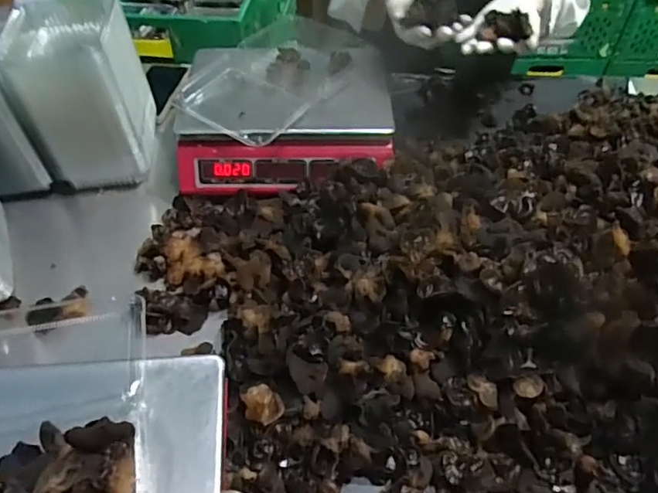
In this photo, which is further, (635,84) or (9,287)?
(635,84)

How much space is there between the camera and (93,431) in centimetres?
40.1

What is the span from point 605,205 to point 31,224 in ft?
2.377

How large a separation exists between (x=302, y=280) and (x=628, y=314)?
1.040ft

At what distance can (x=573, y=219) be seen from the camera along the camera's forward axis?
0.561m

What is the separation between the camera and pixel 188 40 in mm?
996

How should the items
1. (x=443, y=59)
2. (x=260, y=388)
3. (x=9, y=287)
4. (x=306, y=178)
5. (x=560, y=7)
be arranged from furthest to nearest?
(x=443, y=59) > (x=560, y=7) > (x=306, y=178) > (x=9, y=287) > (x=260, y=388)

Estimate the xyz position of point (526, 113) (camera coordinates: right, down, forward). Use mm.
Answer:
(322, -217, 905)

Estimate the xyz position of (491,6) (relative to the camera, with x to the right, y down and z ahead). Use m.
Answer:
(0.236, -0.350, 0.805)

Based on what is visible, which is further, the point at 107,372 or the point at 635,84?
the point at 635,84

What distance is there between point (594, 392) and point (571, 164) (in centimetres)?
26.7

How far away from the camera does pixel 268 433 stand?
522mm

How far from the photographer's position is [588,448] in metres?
0.540

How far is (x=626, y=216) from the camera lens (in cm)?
54.3

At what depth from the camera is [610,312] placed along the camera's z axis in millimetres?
498

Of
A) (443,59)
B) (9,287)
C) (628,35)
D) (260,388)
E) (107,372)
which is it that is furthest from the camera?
(628,35)

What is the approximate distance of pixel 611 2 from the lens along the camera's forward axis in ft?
5.335

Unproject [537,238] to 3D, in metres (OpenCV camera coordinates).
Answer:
(0.208, -0.008, 0.552)

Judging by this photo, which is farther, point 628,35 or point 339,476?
point 628,35

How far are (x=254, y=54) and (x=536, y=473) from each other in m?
0.656

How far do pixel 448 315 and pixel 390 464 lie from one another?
0.156 m

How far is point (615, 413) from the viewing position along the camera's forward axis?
0.525 metres

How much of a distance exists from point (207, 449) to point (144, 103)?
54.6cm
